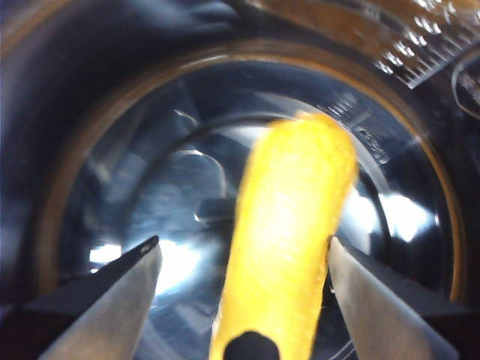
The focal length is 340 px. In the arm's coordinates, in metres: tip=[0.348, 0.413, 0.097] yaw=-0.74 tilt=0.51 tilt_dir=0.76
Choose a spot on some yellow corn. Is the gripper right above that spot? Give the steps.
Yellow corn: pixel (289, 248)
Spot straight below the gripper: (245, 244)
Offset right in the picture: about 0.016 m
Offset up in the picture: about -0.001 m
Picture right, in the arm's axes = (cos(yaw), sin(yaw)) = (cos(-0.74), sin(-0.74)) = (0.738, -0.674)
Picture up, in the arm's axes = (-sin(yaw), cos(yaw)) = (0.674, 0.738)
Move = offset right * picture right + offset up * picture up = 0.016 * (0.738, -0.674) + (-0.001) * (0.674, 0.738) = (0.011, -0.012) m
New position = tip + move = (0.348, 0.413) + (0.011, -0.012) = (0.359, 0.401) m
Distance to move = sqrt(0.011^2 + (-0.012)^2) = 0.016 m
Lined up (within 0.02 m)? 0.016 < 0.02, so yes
